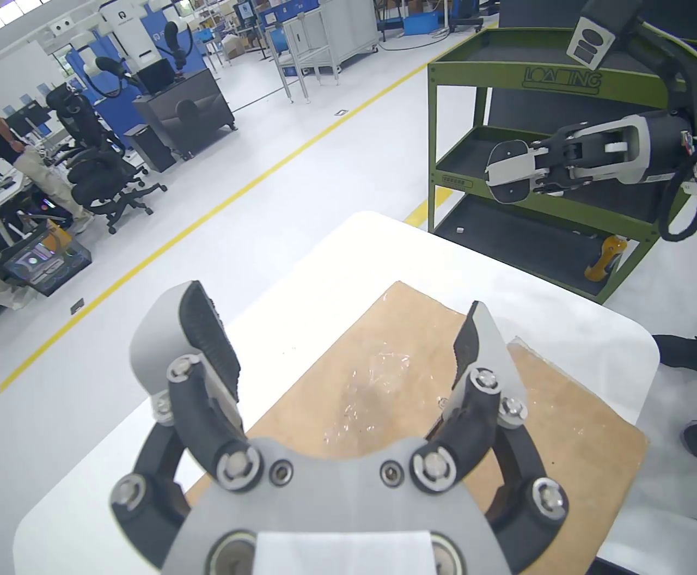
please estimate depth for the green shelf cart @ [508, 75]
(in meters)
0.58 m

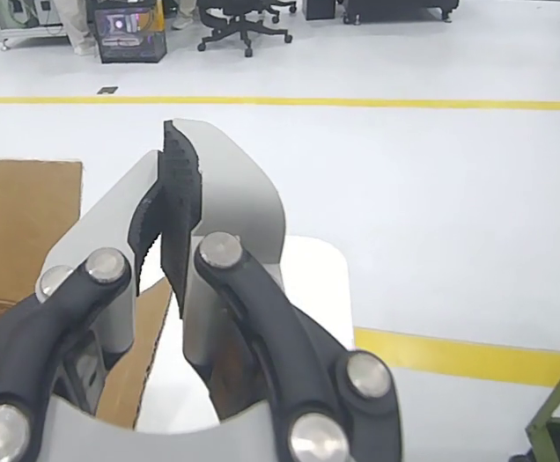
please estimate depth for the point at [423, 96]
(in meters)
2.29 m

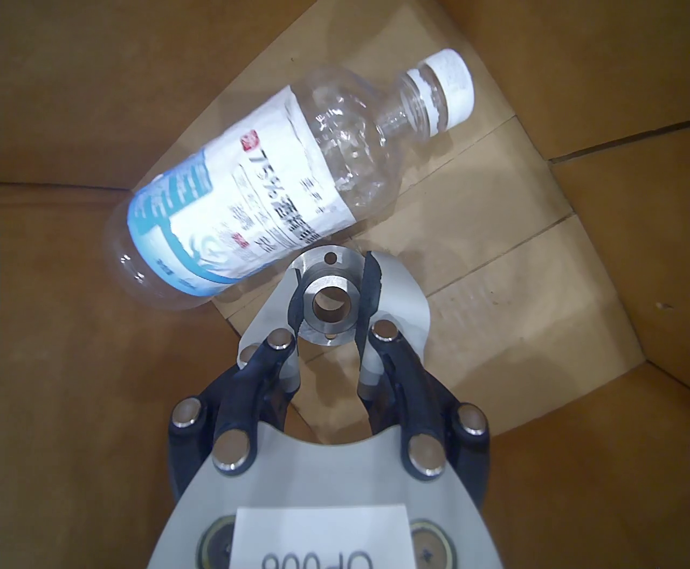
please estimate depth for the point at [326, 113]
(in meters)
0.09 m

